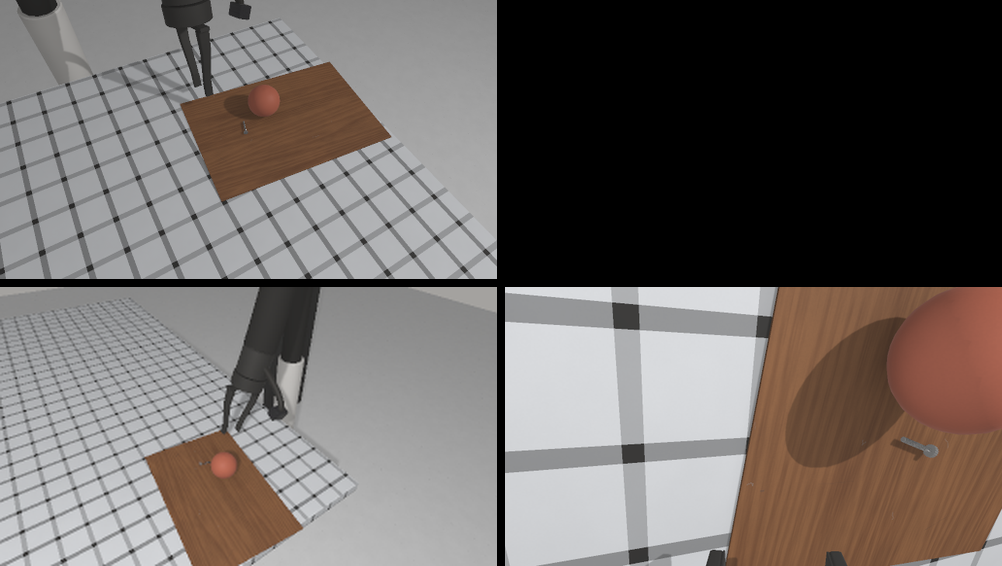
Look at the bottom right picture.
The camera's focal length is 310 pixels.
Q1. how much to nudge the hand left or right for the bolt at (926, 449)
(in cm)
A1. 8.5 centimeters to the right.

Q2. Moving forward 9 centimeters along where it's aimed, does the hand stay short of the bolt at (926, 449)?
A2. no

